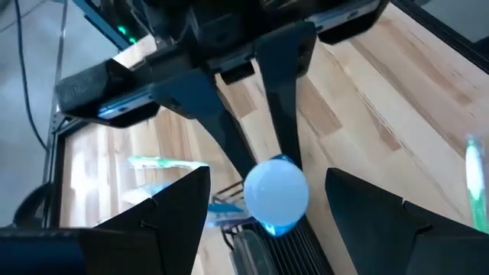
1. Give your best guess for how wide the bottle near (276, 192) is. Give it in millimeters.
22
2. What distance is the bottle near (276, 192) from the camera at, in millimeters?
83
